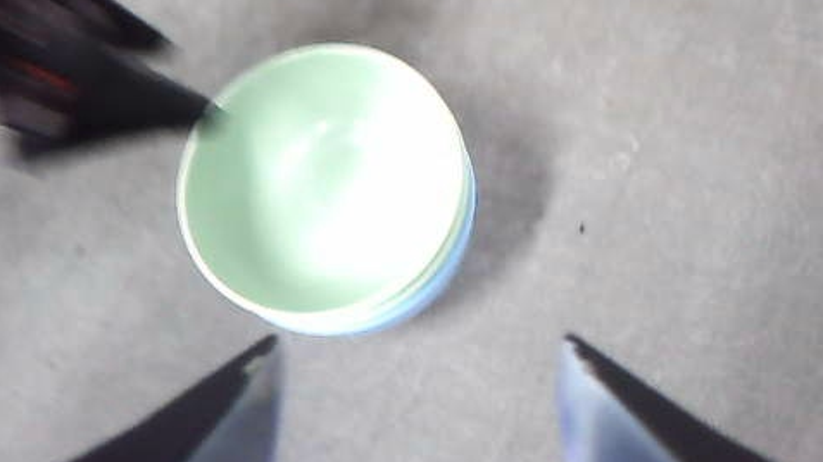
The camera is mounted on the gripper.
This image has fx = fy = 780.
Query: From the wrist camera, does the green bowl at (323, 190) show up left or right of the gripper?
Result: Left
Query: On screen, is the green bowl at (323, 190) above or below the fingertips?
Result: Above
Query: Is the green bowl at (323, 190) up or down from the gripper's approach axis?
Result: Down
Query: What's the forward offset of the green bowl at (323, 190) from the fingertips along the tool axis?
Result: 28.6cm
